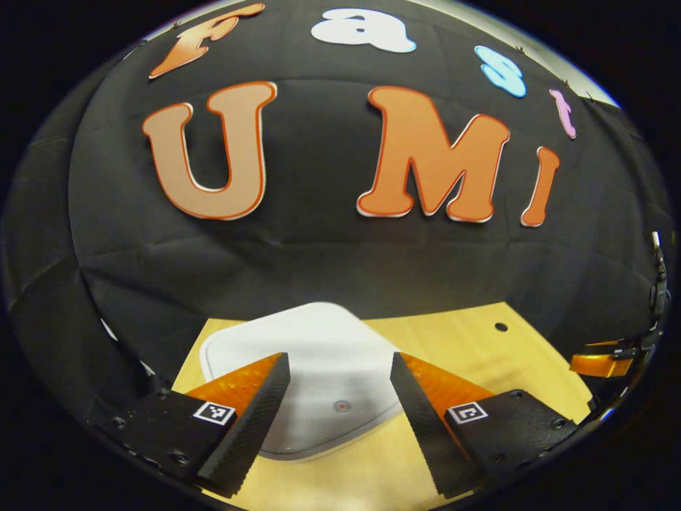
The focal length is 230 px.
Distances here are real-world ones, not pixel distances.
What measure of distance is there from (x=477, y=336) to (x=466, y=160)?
619 mm

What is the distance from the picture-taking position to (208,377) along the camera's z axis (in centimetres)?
18.7

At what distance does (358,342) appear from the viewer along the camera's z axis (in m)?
0.273

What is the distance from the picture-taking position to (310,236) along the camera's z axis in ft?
1.561

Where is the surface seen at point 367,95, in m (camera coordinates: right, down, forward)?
(0.050, -0.337, 0.319)

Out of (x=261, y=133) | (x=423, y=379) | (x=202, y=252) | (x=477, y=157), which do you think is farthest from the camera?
(x=202, y=252)

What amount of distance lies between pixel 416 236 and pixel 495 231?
265mm

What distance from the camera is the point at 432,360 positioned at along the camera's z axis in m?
0.551

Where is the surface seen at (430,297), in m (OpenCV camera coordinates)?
(0.283, 0.149, 0.660)

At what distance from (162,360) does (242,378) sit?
0.856m

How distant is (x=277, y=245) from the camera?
0.479 meters

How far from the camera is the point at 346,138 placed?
1.190 feet

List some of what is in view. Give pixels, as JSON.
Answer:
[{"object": "bin", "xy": [308, 370]}]

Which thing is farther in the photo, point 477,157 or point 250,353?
point 477,157

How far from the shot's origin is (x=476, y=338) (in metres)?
0.615

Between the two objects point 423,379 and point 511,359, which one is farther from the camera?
point 511,359

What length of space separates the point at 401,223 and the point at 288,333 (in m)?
0.349

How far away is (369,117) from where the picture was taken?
13.55 inches
